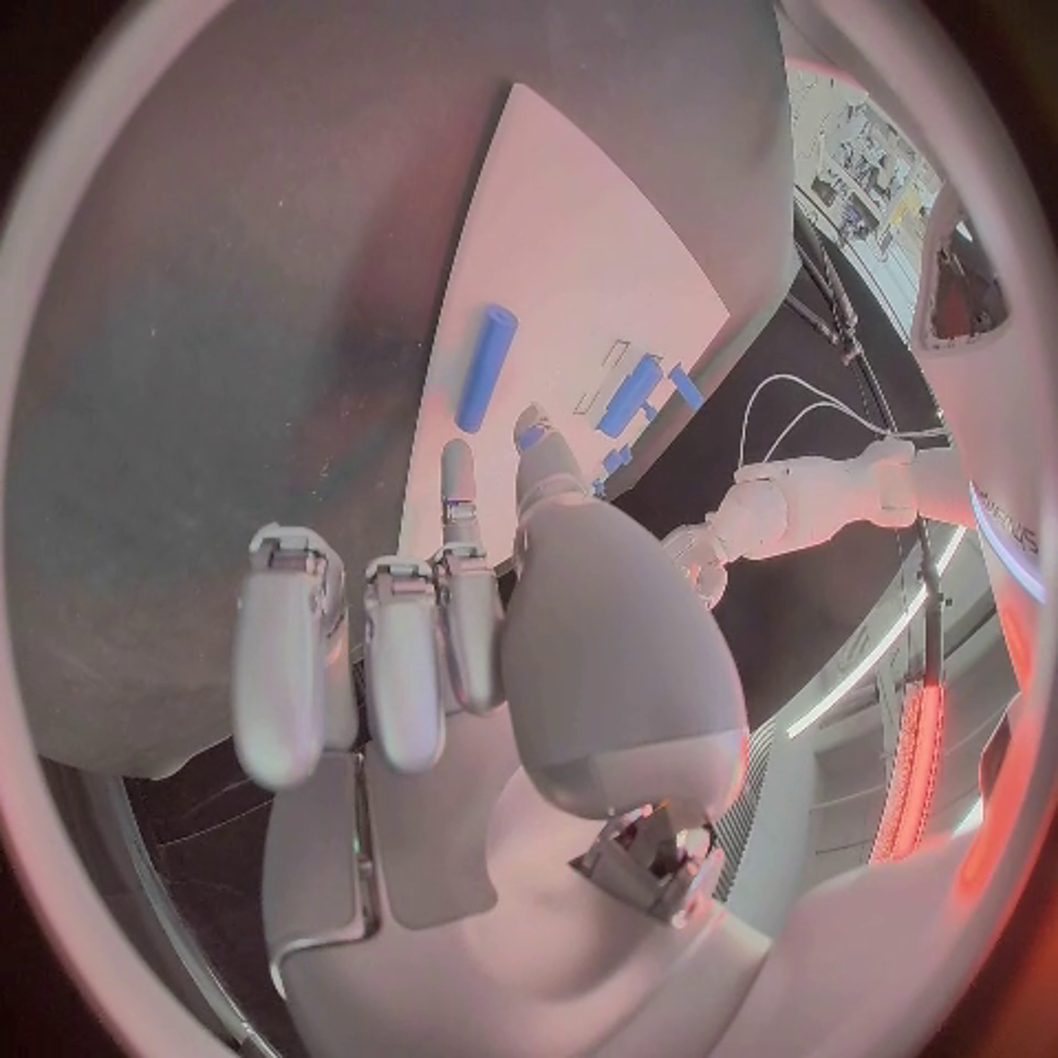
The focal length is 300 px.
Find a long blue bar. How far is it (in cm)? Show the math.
Position in the image: (486, 366)
Opposite edges: (468, 433), (503, 307)
Size in the image = sqrt((503 - 468)^2 + (433 - 307)^2) = 131 px
Physical size ≈ 5.1 cm
Depth = focal length * physical size / size in the image = 300 * 5.1 / 131 = 11.7 cm
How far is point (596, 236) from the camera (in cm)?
11.1
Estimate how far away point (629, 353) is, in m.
0.188
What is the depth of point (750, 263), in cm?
22.5
